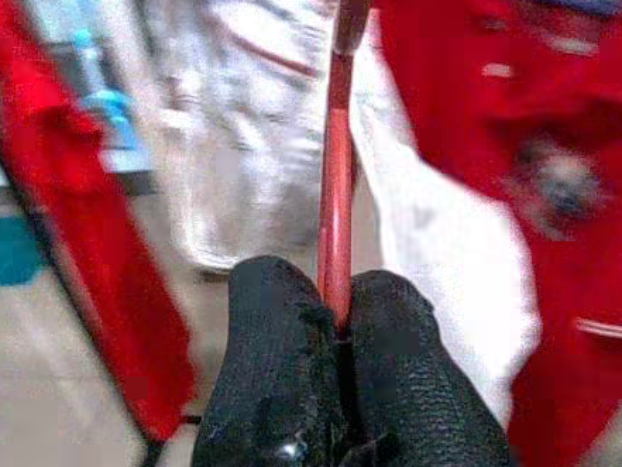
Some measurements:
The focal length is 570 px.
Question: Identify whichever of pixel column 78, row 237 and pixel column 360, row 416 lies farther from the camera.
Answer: pixel column 78, row 237

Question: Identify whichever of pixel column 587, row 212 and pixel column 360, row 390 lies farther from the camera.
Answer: pixel column 587, row 212

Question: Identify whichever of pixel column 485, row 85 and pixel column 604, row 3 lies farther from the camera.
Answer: pixel column 485, row 85

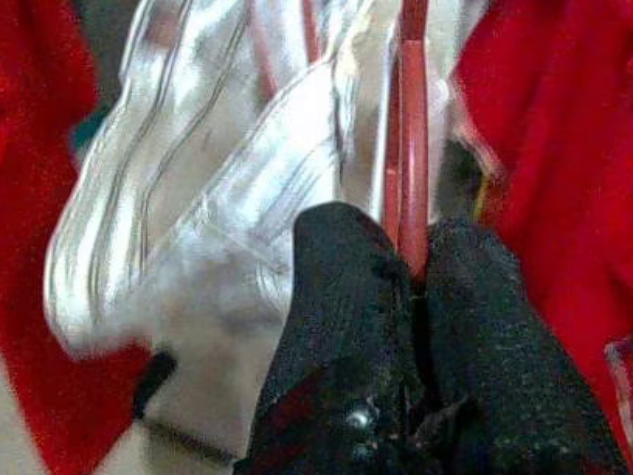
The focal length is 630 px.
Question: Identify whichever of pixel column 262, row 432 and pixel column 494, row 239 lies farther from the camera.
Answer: pixel column 494, row 239

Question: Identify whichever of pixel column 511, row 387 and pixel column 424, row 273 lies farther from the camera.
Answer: pixel column 424, row 273

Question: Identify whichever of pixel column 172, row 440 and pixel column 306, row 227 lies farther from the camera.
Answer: pixel column 172, row 440

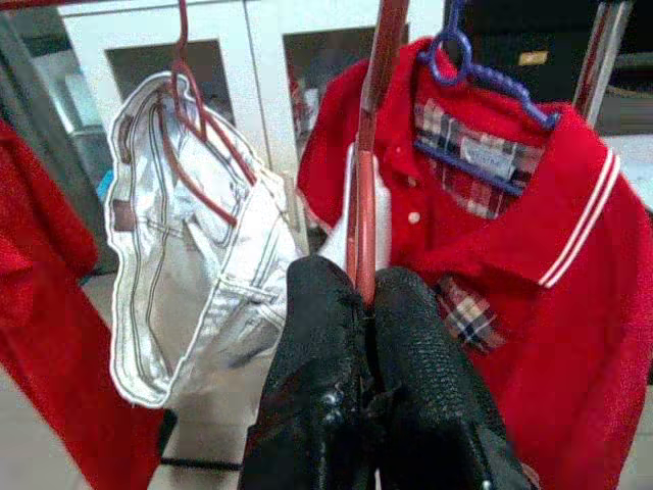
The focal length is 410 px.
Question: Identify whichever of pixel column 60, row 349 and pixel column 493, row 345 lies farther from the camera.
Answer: pixel column 60, row 349

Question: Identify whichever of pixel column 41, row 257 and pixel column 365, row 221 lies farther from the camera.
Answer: pixel column 41, row 257

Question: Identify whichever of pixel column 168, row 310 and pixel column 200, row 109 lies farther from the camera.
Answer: pixel column 168, row 310

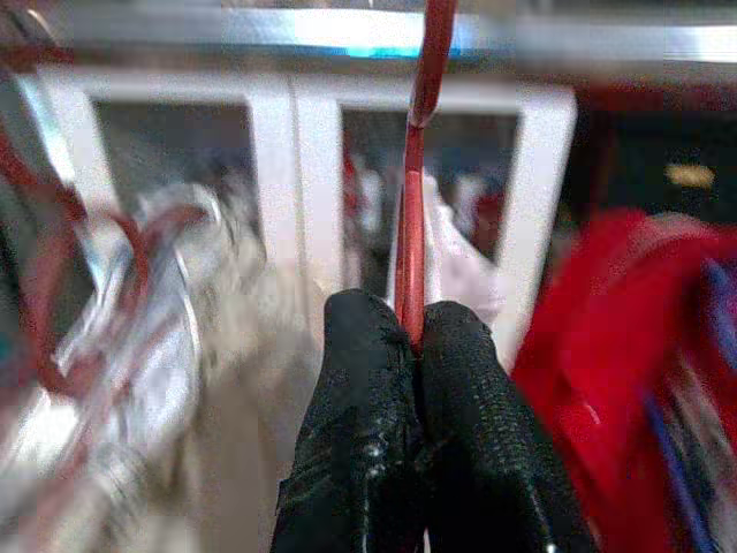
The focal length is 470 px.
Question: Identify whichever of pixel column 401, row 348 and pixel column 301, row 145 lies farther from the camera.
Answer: pixel column 301, row 145

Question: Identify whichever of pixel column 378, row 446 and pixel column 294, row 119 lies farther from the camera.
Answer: pixel column 294, row 119

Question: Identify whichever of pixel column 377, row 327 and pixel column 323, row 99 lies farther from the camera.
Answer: pixel column 323, row 99

